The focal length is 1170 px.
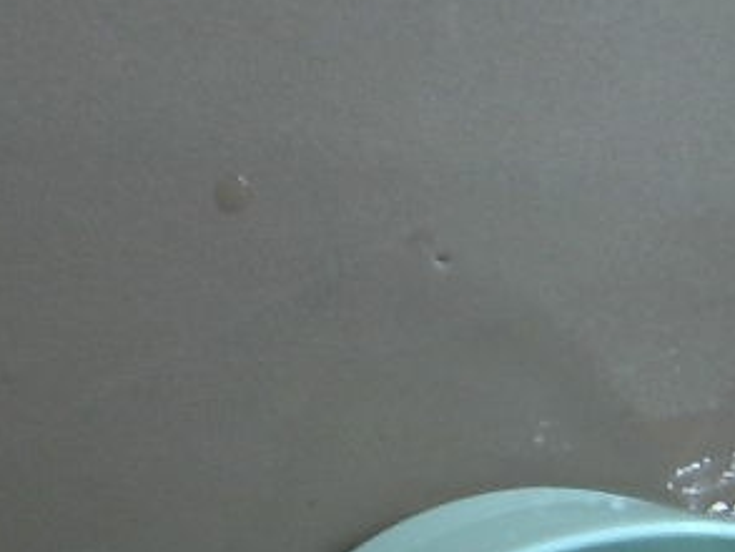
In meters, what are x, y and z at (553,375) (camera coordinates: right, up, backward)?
(0.028, -0.015, -0.187)

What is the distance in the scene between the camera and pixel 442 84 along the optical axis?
0.577ft

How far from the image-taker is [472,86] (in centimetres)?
17.7

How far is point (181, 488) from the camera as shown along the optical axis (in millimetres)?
175

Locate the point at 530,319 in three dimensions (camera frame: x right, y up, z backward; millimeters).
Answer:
(25, -7, -184)

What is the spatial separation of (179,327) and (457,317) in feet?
0.140

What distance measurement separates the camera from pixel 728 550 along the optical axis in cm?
18.9

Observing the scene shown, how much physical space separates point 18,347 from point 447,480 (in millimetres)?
69

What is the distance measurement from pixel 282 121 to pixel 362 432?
0.049 meters

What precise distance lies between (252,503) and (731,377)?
0.078m

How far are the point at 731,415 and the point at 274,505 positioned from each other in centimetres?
7.4

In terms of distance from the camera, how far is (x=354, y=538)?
0.601 ft

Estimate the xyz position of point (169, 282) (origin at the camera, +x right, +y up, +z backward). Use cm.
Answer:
(-2.9, -0.1, -17.1)

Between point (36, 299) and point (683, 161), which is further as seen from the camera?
point (683, 161)

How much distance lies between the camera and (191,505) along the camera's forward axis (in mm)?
176

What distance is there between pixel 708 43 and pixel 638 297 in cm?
4.0

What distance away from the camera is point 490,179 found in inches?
7.07

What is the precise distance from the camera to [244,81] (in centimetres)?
16.9

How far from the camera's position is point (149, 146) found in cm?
16.7

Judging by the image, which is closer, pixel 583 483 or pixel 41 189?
pixel 41 189
